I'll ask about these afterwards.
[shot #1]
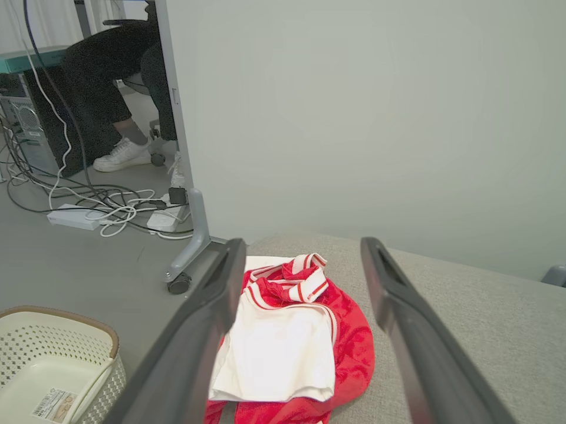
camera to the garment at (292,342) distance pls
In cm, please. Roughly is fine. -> 25 cm
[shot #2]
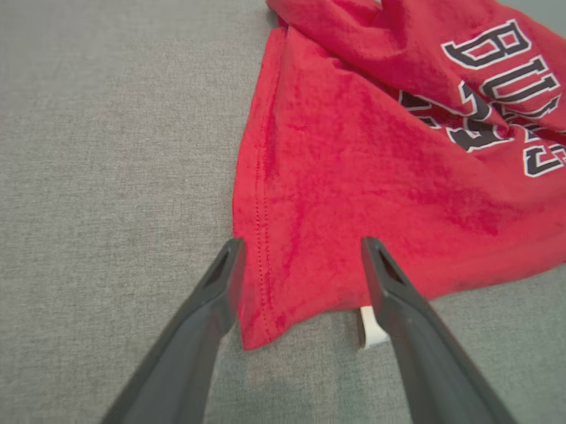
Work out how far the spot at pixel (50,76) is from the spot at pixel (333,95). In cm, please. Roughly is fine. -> 20 cm
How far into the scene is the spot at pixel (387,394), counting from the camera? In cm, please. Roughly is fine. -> 13 cm
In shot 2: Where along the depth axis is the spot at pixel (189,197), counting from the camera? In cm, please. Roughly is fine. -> 17 cm
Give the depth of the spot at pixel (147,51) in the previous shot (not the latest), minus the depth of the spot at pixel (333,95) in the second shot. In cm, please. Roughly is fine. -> 86 cm
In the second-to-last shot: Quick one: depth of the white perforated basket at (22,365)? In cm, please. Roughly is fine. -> 64 cm
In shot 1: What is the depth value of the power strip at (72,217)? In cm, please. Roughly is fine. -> 115 cm
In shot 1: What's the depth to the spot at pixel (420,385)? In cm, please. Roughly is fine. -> 6 cm
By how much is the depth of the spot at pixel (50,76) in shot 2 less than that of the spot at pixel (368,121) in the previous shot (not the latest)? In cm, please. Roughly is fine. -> 39 cm
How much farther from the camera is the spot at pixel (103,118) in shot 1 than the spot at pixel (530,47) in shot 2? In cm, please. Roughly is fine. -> 126 cm
